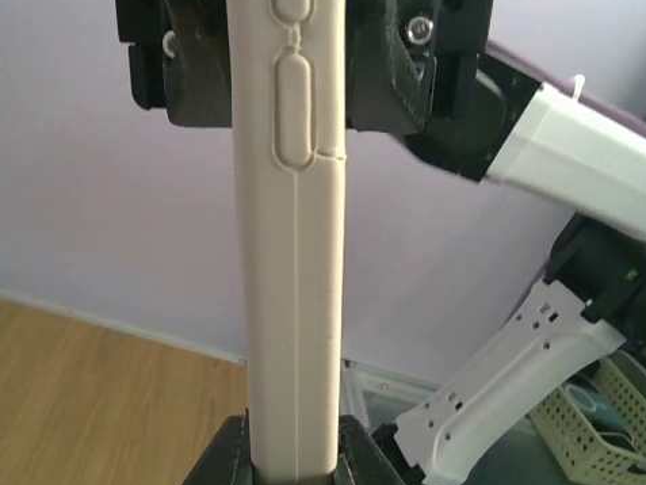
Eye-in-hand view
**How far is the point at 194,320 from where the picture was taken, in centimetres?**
~74.5 centimetres

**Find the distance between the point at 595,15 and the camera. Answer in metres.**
~0.612 metres

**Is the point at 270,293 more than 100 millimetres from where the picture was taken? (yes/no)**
no

